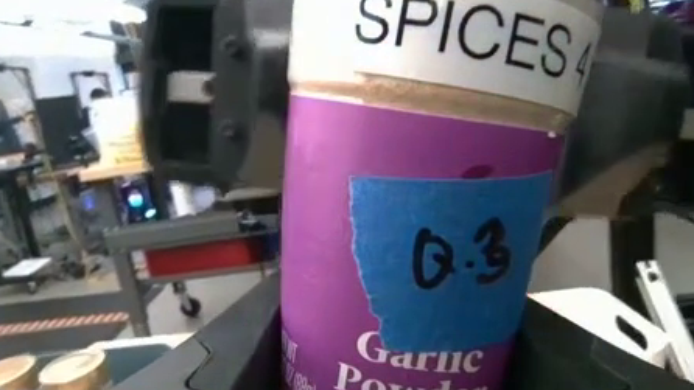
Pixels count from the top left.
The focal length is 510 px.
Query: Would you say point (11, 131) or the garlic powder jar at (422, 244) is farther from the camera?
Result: point (11, 131)
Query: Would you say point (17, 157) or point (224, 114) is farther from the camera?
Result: point (17, 157)
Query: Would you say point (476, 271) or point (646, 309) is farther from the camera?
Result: point (646, 309)
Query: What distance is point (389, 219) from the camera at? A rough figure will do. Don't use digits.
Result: seven centimetres
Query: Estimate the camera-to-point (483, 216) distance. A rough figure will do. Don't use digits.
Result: seven centimetres
